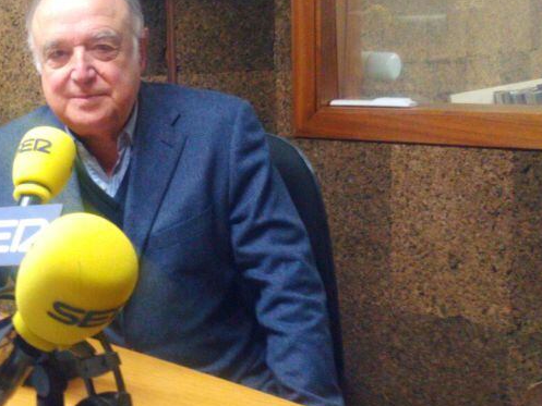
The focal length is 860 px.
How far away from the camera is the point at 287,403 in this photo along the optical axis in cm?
112

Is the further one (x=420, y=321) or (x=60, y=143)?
(x=420, y=321)

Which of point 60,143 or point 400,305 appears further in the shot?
point 400,305

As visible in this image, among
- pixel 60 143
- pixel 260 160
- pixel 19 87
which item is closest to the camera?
pixel 60 143

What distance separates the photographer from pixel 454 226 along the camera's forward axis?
6.36ft

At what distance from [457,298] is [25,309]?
4.91 ft

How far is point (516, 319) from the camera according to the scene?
6.21ft

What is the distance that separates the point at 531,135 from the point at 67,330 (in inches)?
55.8

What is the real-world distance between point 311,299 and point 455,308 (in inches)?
24.3

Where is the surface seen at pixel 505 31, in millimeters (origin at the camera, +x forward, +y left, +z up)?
(2749, -741, 546)

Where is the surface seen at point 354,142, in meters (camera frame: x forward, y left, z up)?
(2.04, -0.20, 0.14)

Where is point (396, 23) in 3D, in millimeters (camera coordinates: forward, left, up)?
(2370, -344, 495)

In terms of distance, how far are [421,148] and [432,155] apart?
29 millimetres

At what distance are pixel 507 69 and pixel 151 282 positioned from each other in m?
1.58

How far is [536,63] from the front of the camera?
8.81 ft

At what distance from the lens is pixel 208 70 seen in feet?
7.07

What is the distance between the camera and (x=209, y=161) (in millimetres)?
1546

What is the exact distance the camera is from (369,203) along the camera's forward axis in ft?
6.69

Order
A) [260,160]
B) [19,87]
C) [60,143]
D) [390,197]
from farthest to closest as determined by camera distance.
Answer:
1. [19,87]
2. [390,197]
3. [260,160]
4. [60,143]

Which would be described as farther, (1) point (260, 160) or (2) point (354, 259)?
(2) point (354, 259)

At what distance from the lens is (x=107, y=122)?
5.07ft

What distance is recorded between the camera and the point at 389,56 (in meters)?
2.29

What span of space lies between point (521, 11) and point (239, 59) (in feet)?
3.74
